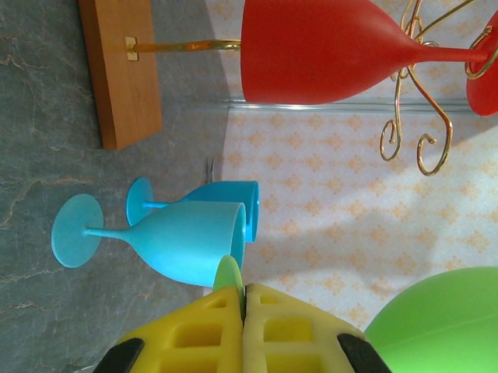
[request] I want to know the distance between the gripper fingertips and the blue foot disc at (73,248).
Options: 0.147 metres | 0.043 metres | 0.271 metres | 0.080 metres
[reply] 0.271 metres
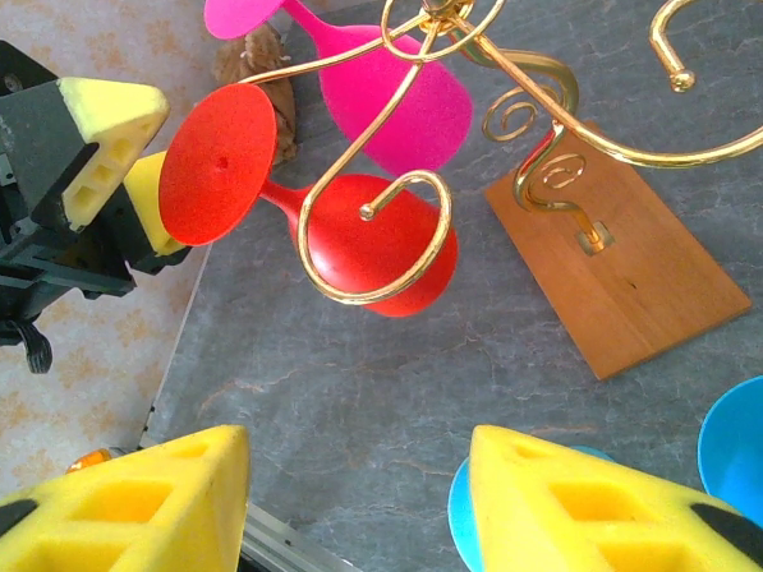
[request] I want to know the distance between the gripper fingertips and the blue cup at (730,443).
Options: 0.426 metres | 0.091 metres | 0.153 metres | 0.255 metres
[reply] 0.255 metres
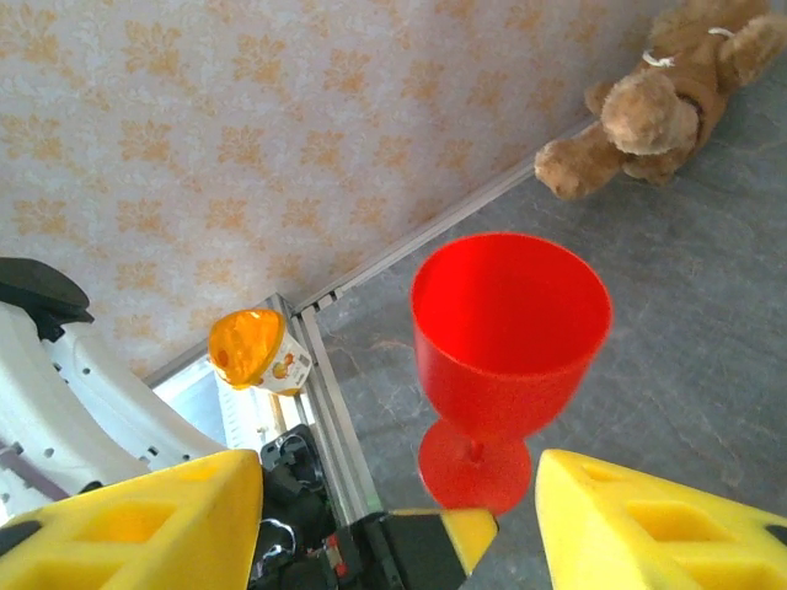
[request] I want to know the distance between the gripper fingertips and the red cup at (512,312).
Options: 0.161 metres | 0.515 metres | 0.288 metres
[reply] 0.161 metres
